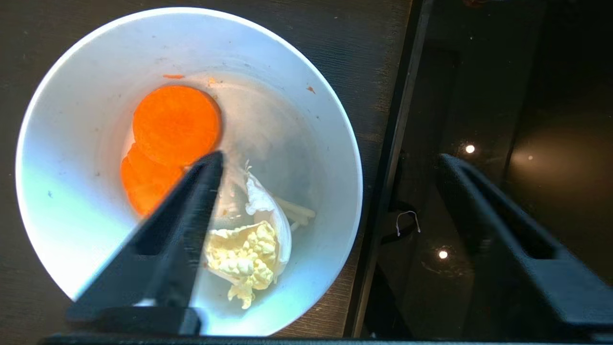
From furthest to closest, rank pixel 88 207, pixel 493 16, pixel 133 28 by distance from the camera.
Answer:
pixel 493 16, pixel 88 207, pixel 133 28

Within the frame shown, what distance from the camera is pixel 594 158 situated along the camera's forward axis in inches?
6.35

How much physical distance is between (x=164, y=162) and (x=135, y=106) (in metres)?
0.03

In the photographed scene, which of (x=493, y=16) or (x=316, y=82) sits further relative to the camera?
(x=493, y=16)

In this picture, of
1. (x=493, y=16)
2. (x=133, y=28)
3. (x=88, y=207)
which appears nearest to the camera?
(x=133, y=28)

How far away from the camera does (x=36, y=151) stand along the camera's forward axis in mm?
111

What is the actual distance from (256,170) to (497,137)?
0.13 m

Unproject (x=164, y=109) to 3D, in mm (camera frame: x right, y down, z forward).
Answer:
(-67, -30, 141)

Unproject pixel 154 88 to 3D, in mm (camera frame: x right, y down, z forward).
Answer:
(-71, -39, 141)

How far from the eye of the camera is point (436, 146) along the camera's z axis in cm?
15.9

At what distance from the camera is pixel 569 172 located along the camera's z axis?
0.16m

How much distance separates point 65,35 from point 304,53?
4.57 inches

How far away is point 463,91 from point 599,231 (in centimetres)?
10.6

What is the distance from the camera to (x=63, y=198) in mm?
122

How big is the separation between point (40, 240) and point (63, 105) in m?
0.05

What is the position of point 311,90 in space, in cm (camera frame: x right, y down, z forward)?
(0.1, -3.2, 11.8)

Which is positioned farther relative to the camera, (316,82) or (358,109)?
(358,109)

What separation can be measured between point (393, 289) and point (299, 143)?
0.310 feet

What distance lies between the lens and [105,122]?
13.2 centimetres

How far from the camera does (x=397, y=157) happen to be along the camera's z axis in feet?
0.51

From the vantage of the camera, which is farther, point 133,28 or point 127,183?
point 127,183

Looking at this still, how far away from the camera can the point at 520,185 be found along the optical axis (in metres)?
0.16

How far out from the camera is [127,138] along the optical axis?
147mm
